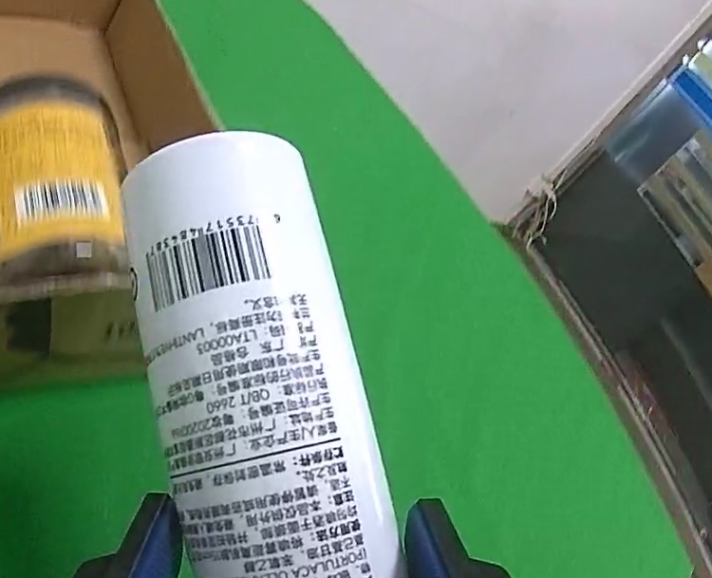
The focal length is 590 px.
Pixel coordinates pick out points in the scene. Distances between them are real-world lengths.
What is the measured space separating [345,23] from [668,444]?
2.013 meters

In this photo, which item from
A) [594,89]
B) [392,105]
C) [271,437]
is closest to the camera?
[271,437]

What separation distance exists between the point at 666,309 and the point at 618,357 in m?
0.304

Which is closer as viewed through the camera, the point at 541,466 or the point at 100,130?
the point at 100,130

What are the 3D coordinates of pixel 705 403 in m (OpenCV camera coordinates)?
(1.421, 0.416, 2.007)

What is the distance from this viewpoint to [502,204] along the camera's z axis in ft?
7.836

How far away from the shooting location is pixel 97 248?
19.8 centimetres

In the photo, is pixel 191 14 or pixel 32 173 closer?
pixel 32 173

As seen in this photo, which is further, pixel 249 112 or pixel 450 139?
pixel 450 139

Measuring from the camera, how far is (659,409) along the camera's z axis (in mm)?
2160

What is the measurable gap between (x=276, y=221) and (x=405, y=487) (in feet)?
0.821

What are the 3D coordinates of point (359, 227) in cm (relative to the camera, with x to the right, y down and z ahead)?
(0.3, -5.1, 48.4)

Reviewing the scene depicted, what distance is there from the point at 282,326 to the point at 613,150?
2.478 metres

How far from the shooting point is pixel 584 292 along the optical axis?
7.907ft

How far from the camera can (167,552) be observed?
97 mm

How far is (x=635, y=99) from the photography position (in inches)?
81.37

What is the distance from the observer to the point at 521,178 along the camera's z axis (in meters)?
2.284

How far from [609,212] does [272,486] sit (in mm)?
2477

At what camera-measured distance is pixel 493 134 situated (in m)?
1.933

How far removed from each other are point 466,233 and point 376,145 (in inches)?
5.27

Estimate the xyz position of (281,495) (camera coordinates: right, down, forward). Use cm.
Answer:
(-1.3, 3.6, 9.8)

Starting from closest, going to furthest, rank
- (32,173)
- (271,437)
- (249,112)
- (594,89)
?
(271,437)
(32,173)
(249,112)
(594,89)

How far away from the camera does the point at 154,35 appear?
1.257 feet
